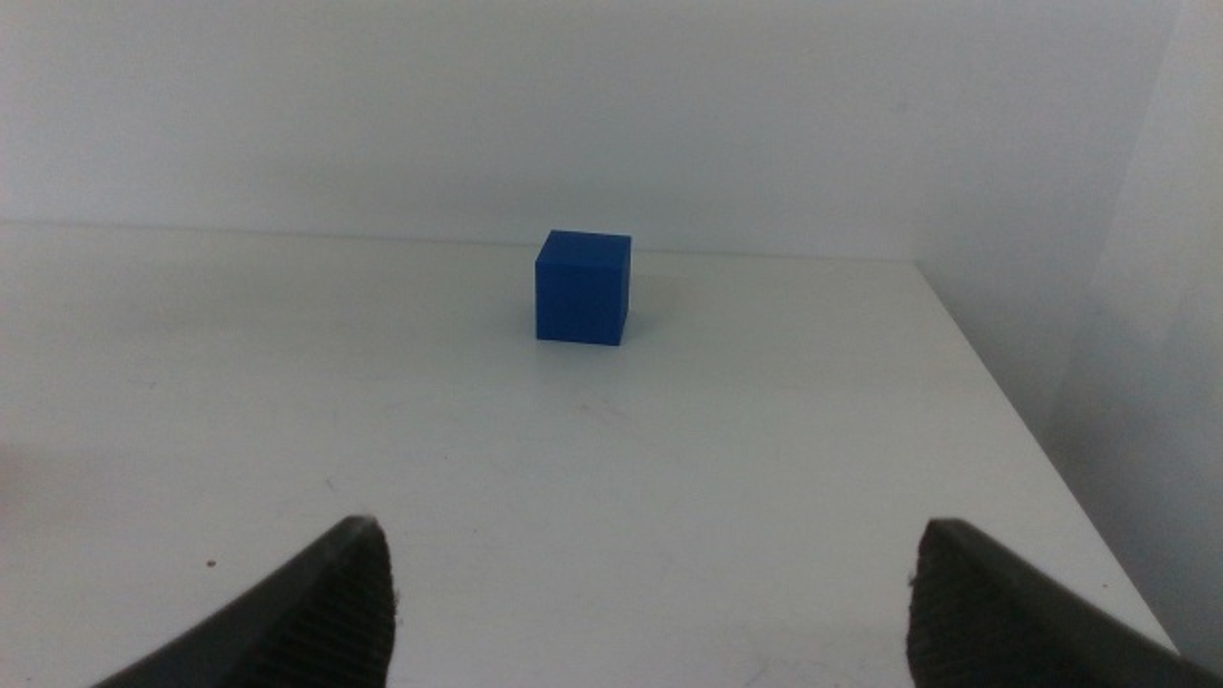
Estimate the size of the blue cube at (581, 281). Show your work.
True span ≈ 6.7 cm
Opposite edges: (578, 343), (585, 233)
Span in pixels = √((585 - 578)² + (343 - 233)²) = 110 px
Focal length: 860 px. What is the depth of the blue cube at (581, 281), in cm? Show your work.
Depth = focal length × true span / span in pixels = 860 × 6.7 / 110 = 52.4 cm
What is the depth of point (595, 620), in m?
0.32
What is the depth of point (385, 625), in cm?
11.3
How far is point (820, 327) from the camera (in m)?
0.54
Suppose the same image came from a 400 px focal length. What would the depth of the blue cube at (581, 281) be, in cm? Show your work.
Depth = focal length × true span / span in pixels = 400 × 6.7 / 110 = 24.4 cm
